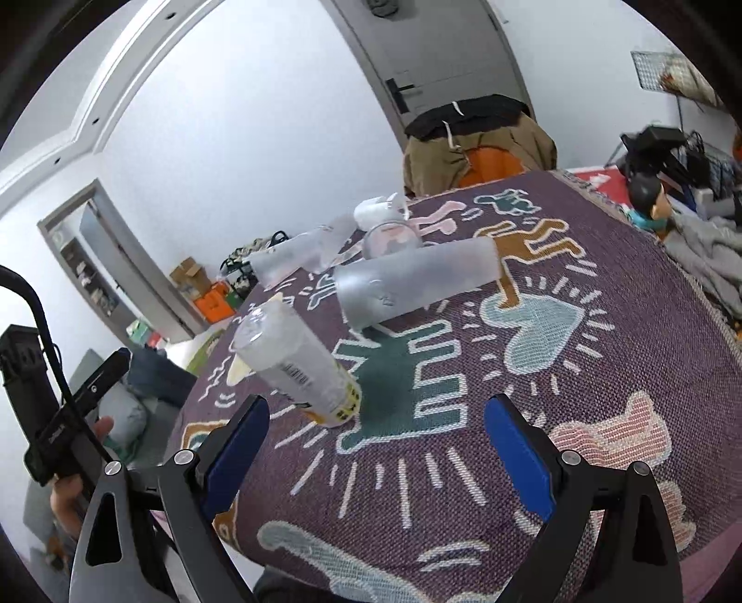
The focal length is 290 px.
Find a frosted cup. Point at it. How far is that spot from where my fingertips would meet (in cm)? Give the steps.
Where the fingertips would meet: at (377, 397), depth ≈ 12.9 cm
Frosted cup: at (385, 287), depth ≈ 30.2 cm
Forward = object depth − fingertip depth = 30.2 − 12.9 = 17.3 cm
Right of the fingertips ≈ 0.9 cm
Down from the fingertips ≈ -6.9 cm
Straight-line distance = √(forward² + right² + down²) = √(17.3² + 0.9² + (-6.9)²) = 18.6 cm
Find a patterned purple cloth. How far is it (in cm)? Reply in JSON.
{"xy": [609, 350], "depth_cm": 18.8}
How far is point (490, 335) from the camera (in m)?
0.270
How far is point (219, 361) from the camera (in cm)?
47.4
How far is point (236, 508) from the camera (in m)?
0.234
